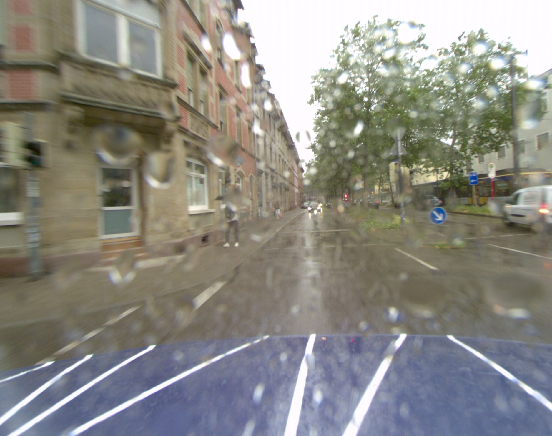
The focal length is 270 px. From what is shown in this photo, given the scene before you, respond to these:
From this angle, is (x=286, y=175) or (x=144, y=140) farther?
(x=286, y=175)

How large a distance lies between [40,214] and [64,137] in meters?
1.75

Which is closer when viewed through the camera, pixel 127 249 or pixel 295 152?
pixel 127 249

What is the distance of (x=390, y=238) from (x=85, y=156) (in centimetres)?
1063

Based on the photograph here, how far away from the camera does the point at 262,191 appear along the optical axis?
2159 cm

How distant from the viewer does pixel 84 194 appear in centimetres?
706

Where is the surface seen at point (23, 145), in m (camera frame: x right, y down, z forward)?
(-5.27, -1.58, 6.46)

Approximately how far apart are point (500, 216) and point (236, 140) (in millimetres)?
16452

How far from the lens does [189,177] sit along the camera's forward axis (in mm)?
9731

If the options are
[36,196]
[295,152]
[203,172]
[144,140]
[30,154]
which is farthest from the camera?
[295,152]

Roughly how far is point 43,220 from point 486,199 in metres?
28.1

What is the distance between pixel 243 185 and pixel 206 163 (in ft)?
19.3

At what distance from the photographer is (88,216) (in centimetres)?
714

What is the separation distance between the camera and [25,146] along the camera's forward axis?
6204 mm

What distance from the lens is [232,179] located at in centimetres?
1204

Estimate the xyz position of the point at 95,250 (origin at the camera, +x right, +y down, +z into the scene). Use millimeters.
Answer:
(-4280, 748, 7280)

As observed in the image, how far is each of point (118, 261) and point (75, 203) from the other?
68.7 inches

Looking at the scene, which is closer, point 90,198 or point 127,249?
point 90,198

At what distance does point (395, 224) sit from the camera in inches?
544

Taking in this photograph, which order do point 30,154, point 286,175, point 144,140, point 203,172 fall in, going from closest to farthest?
1. point 30,154
2. point 144,140
3. point 203,172
4. point 286,175

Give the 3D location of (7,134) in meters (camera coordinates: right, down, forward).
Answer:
(-5.07, -1.65, 5.87)

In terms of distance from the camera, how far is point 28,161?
6143 mm

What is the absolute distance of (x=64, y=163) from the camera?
6815 millimetres
